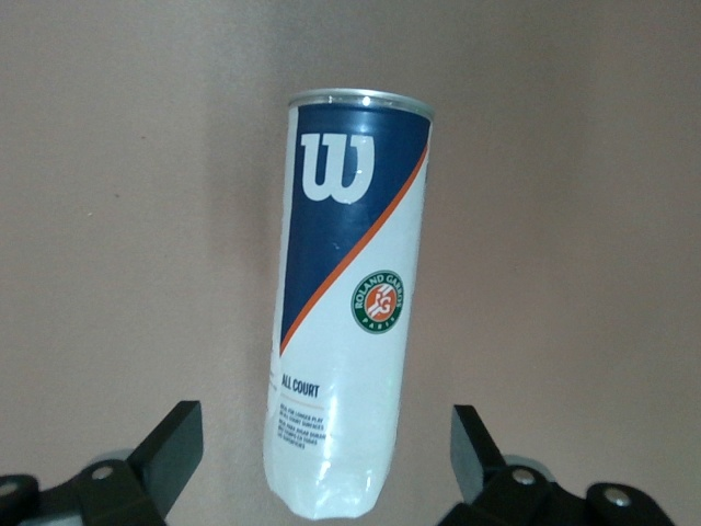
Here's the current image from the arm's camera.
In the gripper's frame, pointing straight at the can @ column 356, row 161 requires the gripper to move up.
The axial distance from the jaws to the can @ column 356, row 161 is 1.2 in.
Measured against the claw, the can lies right.
